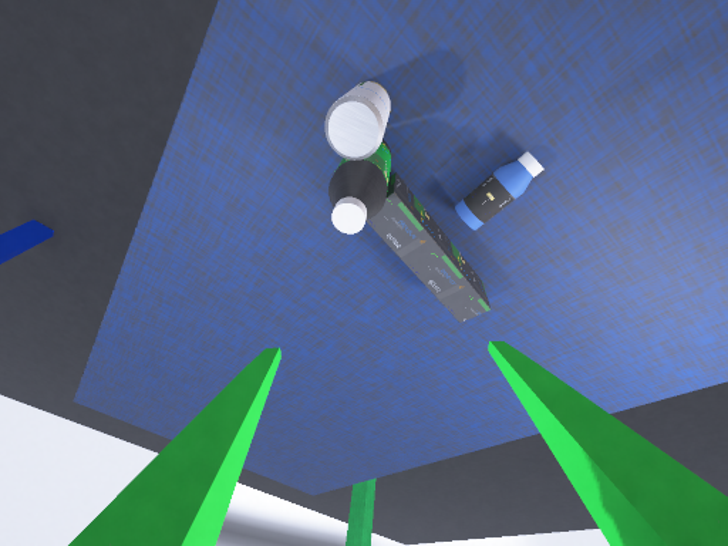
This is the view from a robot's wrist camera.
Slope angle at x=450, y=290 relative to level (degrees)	0°
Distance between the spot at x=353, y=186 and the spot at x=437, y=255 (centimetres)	18 centimetres
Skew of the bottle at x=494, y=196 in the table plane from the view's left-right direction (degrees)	51°
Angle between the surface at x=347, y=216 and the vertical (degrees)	90°
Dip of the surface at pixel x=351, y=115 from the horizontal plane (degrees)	0°
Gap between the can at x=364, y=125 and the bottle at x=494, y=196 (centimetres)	14 centimetres
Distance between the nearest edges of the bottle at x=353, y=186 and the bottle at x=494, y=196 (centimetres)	10 centimetres
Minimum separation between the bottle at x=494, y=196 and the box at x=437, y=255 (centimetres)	4 centimetres
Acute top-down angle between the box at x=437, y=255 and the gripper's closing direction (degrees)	49°
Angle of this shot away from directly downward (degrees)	38°
